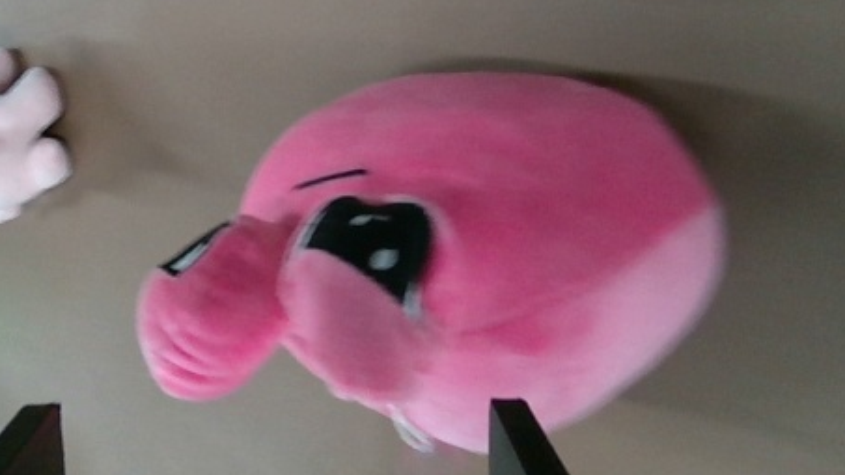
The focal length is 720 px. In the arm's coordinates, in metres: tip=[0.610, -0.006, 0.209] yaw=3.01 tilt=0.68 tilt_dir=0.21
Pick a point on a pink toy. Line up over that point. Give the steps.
Pink toy: at (485, 250)
Spot straight below the gripper: (353, 347)
Error right in the image: about 0.017 m
Error up in the image: about 0.016 m
Image right, in the arm's axes = (cos(yaw), sin(yaw)) = (cos(3.01), sin(3.01)) = (-0.991, 0.131)
Image up, in the arm's axes = (-sin(yaw), cos(yaw)) = (-0.131, -0.991)
Move = error right * image right + error up * image up = 0.017 * (-0.991, 0.131) + 0.016 * (-0.131, -0.991) = (-0.019, -0.014) m
New position = tip + move = (0.610, -0.006) + (-0.019, -0.014) = (0.591, -0.020) m
Length of the move = sqrt((-0.019)^2 + (-0.014)^2) = 0.024 m
Lined up already (within 0.02 m)? 0.024 >= 0.02, so no
